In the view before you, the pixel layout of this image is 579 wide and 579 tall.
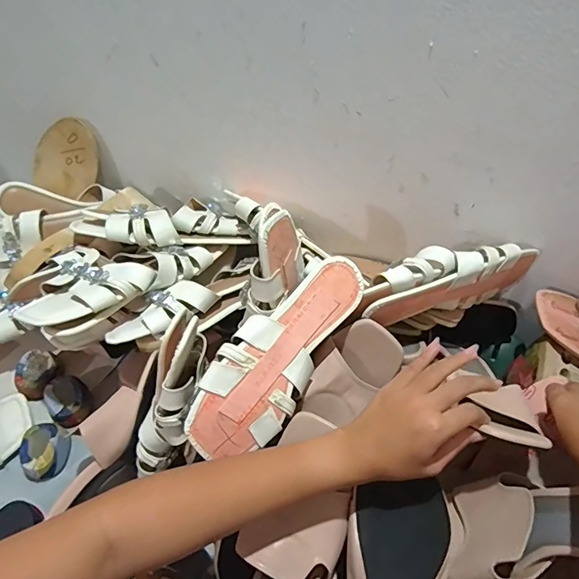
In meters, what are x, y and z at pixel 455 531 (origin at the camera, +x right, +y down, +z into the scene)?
(0.161, 0.234, 0.438)

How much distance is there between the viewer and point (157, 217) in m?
0.568

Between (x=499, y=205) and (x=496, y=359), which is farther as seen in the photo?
(x=496, y=359)

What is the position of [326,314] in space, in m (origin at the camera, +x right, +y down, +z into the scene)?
(0.036, 0.024, 0.444)

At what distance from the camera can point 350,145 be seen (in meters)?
0.520

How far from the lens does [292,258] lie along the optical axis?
45.7 centimetres

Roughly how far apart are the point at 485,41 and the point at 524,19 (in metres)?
0.032

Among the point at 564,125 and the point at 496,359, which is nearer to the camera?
the point at 564,125

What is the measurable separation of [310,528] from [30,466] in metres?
0.352

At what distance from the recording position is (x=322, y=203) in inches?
23.90

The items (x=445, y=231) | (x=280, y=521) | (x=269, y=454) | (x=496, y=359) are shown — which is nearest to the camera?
(x=269, y=454)

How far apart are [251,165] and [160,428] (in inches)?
13.97

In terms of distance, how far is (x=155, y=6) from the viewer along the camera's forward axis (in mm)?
476

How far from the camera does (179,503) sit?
1.065ft

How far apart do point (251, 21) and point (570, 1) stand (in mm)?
283

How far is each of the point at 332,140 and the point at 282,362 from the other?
0.263 m

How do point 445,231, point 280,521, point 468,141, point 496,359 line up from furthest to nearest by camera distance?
point 496,359 → point 445,231 → point 468,141 → point 280,521

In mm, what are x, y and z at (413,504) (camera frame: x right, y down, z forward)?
(112, 194, 408)

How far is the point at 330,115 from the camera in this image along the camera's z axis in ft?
1.629

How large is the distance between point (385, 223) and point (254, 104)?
22.2 cm

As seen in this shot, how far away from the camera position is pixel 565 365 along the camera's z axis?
52.9 cm

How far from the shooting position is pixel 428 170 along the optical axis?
20.09 inches

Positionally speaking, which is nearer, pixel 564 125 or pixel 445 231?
pixel 564 125
